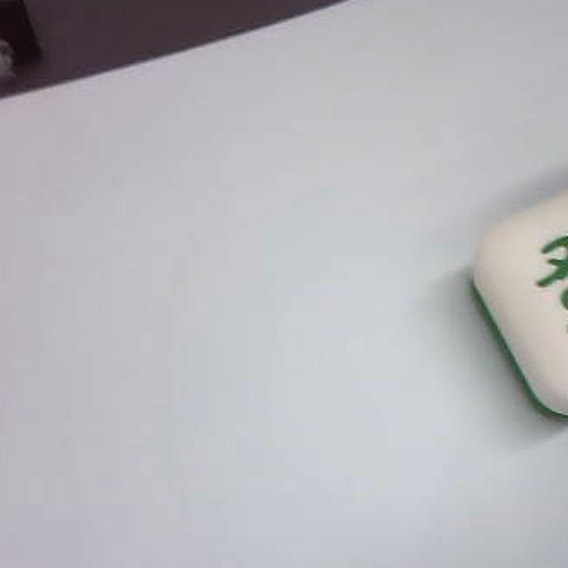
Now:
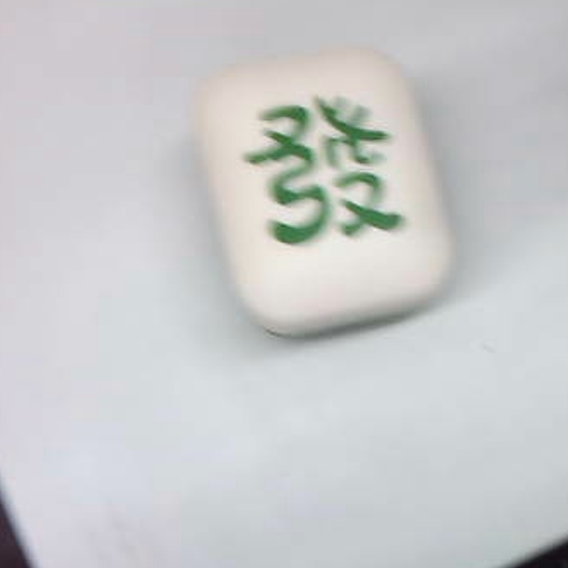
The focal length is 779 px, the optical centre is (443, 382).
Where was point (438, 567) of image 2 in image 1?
out of view
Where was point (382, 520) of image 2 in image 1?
out of view
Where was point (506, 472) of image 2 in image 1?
out of view
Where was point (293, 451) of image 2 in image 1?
out of view
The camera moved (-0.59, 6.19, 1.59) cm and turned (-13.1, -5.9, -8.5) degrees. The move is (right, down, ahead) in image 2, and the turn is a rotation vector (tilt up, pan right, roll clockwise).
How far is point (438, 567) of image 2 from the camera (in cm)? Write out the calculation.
In image 1: out of view, so can't triangulate
Depth by eye: about 33.5 cm
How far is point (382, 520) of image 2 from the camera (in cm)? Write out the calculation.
In image 1: out of view, so can't triangulate
Depth by eye: about 33.4 cm
